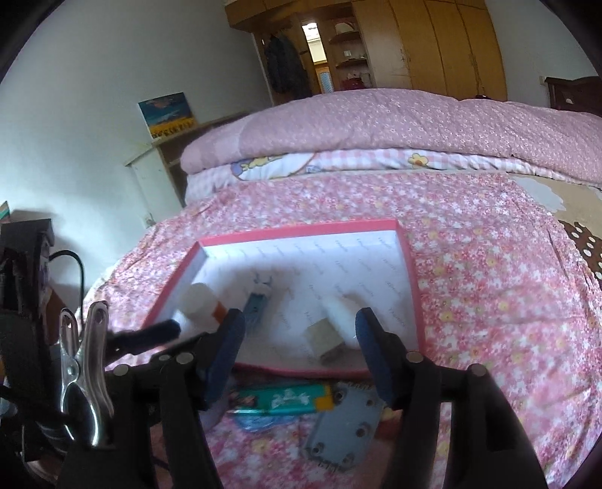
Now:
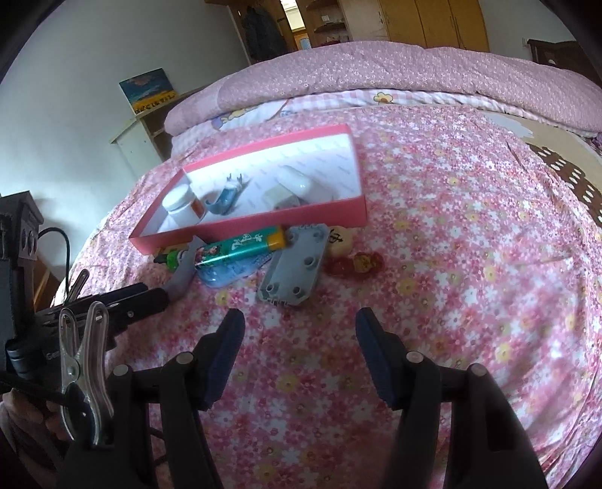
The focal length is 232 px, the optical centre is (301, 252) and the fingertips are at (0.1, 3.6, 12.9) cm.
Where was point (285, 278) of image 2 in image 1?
[333, 442]
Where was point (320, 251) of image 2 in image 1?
[373, 423]
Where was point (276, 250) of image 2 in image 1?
[322, 410]
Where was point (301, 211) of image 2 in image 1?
[353, 373]
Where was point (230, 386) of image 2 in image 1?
out of view
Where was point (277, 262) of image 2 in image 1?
[322, 421]
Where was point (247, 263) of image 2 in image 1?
[288, 416]
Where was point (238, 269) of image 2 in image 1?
[278, 419]
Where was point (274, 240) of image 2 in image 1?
[322, 404]
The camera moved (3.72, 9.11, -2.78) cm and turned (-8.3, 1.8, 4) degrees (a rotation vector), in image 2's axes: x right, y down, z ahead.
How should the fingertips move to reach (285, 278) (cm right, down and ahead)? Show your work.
Match in image 1: (333, 442)
Lens distortion: too large to triangulate
Depth by eye ≈ 16.3 cm
Right of the camera = (x - centre x) * depth / focal length = (285 - 301) * 16.3 / 232 = -1.1 cm
Down from the camera = (y - centre y) * depth / focal length = (278 - 252) * 16.3 / 232 = 1.8 cm
Offset = (right, down, depth) - fingertips = (-1.1, 1.8, 16.3) - (0.1, 3.6, 12.9) = (-1.2, -1.8, 3.4) cm
Between the fingers? no
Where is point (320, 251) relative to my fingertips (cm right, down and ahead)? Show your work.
Match in image 1: (373, 423)
Lens distortion: too large to triangulate
Depth by eye ≈ 16.0 cm
Right of the camera = (x - centre x) * depth / focal length = (320 - 301) * 16.0 / 232 = 1.3 cm
Down from the camera = (y - centre y) * depth / focal length = (251 - 252) * 16.0 / 232 = -0.1 cm
Offset = (right, down, depth) - fingertips = (1.3, -0.1, 16.0) - (0.1, 3.6, 12.9) = (1.2, -3.7, 3.1) cm
Between the fingers? no
